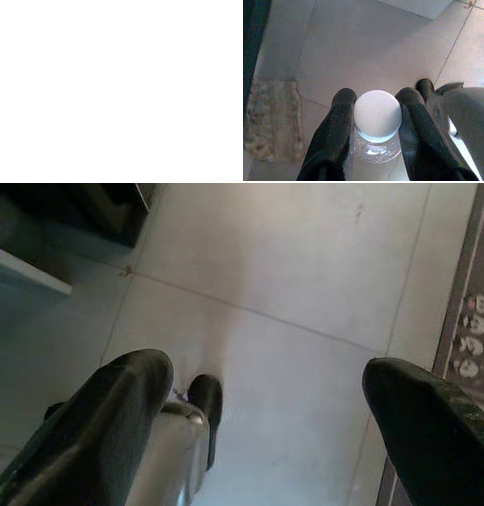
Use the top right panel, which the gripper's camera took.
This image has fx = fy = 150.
The range from the camera to the white screw cap at (377, 113) is 8.3 cm.
The camera's distance to point (376, 93) comes out to 8.7 cm.
Looking at point (464, 64) and point (300, 128), what sits nearer the lens is point (464, 64).
The estimated depth of point (310, 37) from the camera is 64.7 cm.
The distance from the white screw cap at (377, 113) to point (420, 39) is 58.4 cm.
The estimated depth of point (315, 102) from the camera is 68.2 cm.
The picture puts point (420, 39) at a depth of 58.8 cm.
